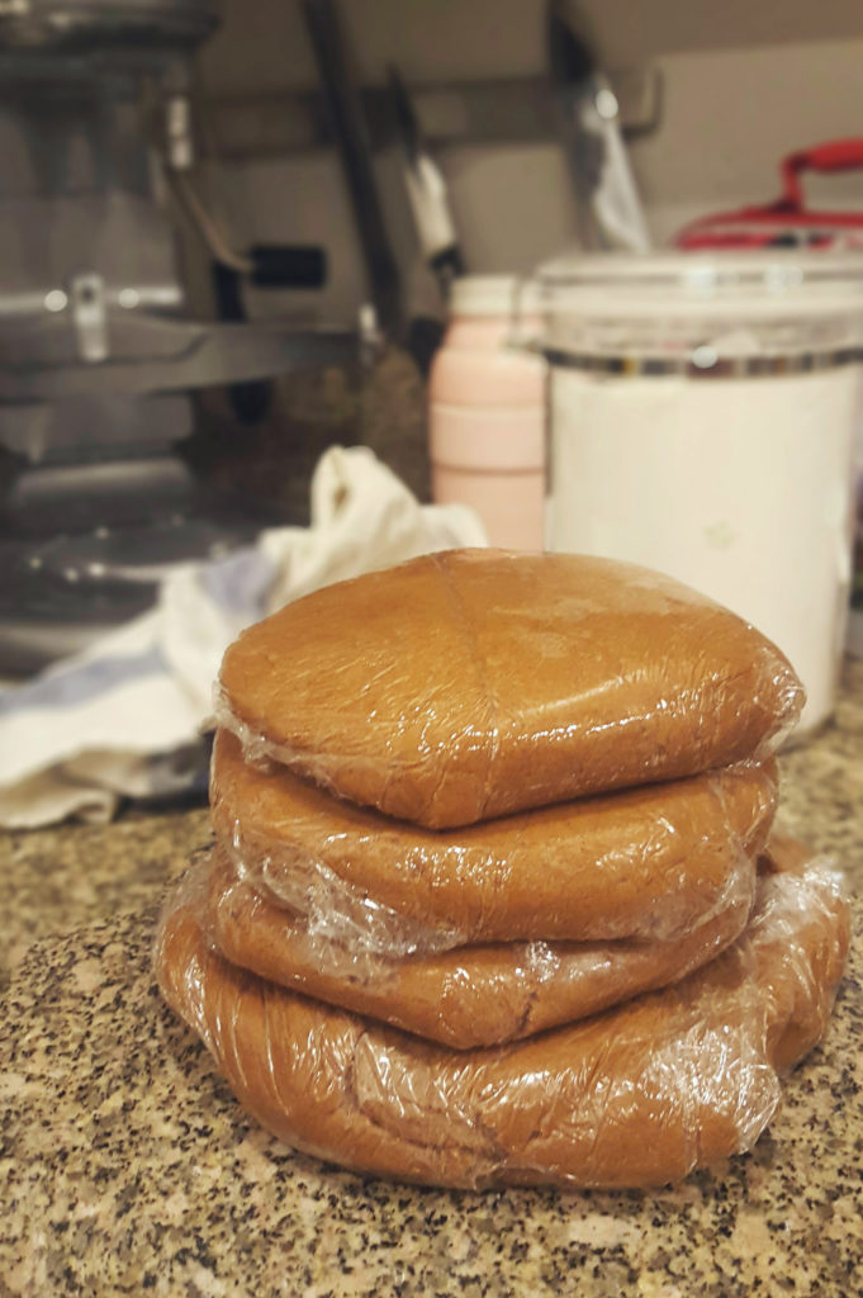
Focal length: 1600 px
- Camera-to-metal bracket on wall range?
- 110 centimeters
